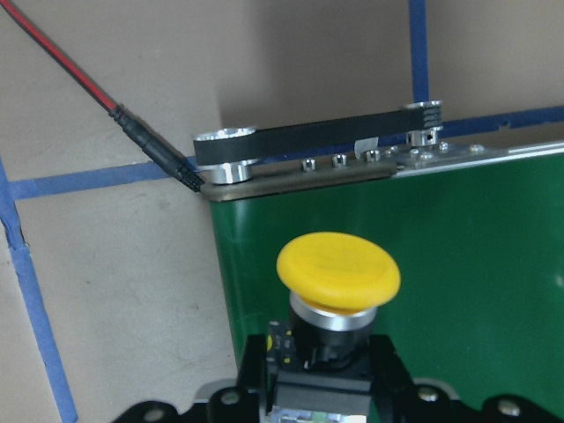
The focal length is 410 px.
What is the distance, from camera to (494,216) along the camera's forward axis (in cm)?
18.6

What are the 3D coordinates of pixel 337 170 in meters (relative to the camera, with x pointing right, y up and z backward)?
(0.023, 0.018, -0.172)

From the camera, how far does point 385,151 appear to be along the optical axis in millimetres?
210

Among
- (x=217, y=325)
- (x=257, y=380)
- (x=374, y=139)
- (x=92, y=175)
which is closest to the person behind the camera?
(x=257, y=380)

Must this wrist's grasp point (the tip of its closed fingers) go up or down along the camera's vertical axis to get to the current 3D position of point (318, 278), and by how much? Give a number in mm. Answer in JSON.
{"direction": "up", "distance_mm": 37}

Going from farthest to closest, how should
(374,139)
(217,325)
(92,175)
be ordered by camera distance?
(217,325) → (92,175) → (374,139)

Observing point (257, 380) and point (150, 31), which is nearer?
point (257, 380)

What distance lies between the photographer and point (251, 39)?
21.8 cm

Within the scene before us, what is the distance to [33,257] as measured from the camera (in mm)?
228

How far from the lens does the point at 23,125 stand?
0.211 m

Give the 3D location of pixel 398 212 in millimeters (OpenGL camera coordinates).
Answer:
(50, 0, -178)

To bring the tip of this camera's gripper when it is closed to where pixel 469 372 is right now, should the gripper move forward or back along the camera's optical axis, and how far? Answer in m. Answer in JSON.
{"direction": "forward", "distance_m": 0.042}

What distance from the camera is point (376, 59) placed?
231 mm

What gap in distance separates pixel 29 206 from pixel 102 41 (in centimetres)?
9.6

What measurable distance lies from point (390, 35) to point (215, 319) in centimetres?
19.6

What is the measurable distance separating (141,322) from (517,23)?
28.5 cm

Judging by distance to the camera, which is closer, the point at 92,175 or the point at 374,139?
the point at 374,139

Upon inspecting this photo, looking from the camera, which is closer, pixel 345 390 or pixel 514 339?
pixel 345 390

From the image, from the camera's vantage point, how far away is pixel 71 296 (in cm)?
23.6

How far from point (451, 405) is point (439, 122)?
0.139 meters

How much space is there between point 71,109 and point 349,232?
157 mm

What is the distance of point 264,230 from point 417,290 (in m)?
0.077

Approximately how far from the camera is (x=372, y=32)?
22.7cm

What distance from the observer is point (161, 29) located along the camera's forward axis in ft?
0.691

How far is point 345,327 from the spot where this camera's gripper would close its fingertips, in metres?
0.039

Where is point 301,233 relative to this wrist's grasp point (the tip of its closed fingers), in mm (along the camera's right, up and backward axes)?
(-5, 49, -13)

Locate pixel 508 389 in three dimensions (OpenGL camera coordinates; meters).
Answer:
(0.115, -0.090, -0.208)
